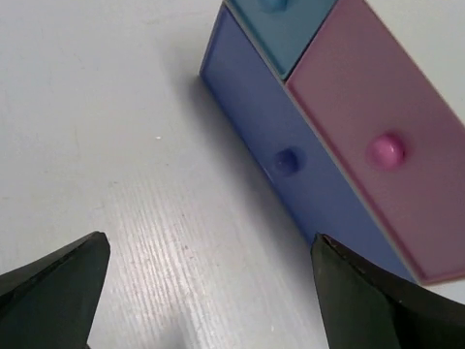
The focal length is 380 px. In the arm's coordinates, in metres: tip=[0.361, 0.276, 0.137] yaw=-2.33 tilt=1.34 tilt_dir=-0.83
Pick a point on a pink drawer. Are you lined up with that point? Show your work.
Pink drawer: pixel (399, 166)
Going straight down, the gripper lands at: (159, 298)
Offset right in the image ~ 0.103 m
Offset up in the image ~ 0.055 m
Image right, in the arm's axes = (cos(yaw), sin(yaw)) = (cos(-2.33), sin(-2.33)) = (-0.688, -0.725)
Image up, in the arm's axes = (-sin(yaw), cos(yaw)) = (0.725, -0.688)
Move = offset right * image right + offset up * image up = 0.103 * (-0.688, -0.725) + 0.055 * (0.725, -0.688) = (-0.031, -0.113) m
Goal = tip + move = (0.361, 0.276) + (-0.031, -0.113) = (0.330, 0.163) m
Length of the move = sqrt((-0.031)**2 + (-0.113)**2) = 0.117 m
Lined up (within 0.02 m)? 0.117 >= 0.02, so no
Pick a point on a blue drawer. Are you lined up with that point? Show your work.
Blue drawer: pixel (287, 160)
Going straight down, the gripper lands at: (159, 298)
Offset right in the image ~ 0.075 m
Offset up in the image ~ 0.095 m
Image right, in the arm's axes = (cos(yaw), sin(yaw)) = (cos(-2.33), sin(-2.33)) = (-0.688, -0.725)
Image up, in the arm's axes = (-sin(yaw), cos(yaw)) = (0.725, -0.688)
Move = offset right * image right + offset up * image up = 0.075 * (-0.688, -0.725) + 0.095 * (0.725, -0.688) = (0.017, -0.120) m
Goal = tip + move = (0.361, 0.276) + (0.017, -0.120) = (0.378, 0.156) m
Length of the move = sqrt(0.017**2 + (-0.120)**2) = 0.121 m
Lined up (within 0.02 m)? 0.121 >= 0.02, so no
